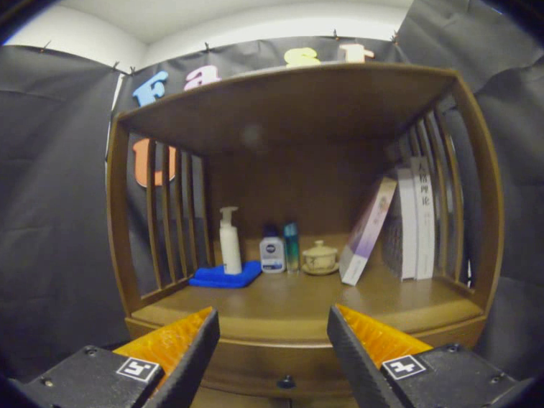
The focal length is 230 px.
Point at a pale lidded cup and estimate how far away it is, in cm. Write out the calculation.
Location: (320, 257)
Opposite edges: (300, 257), (338, 257)
Size in pixels = 338 − 300 = 38 px
True size ≈ 8.6 cm
Distance from the camera = focal length × true size / size in pixels = 230 × 8.6 / 38 = 52.1 cm
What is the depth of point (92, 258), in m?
0.842
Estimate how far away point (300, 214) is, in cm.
58.7
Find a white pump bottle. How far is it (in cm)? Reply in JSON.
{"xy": [230, 240], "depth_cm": 54.2}
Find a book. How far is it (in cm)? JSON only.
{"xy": [368, 232], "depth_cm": 41.0}
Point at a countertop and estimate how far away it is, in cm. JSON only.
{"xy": [305, 307], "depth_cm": 34.6}
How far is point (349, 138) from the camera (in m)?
0.529
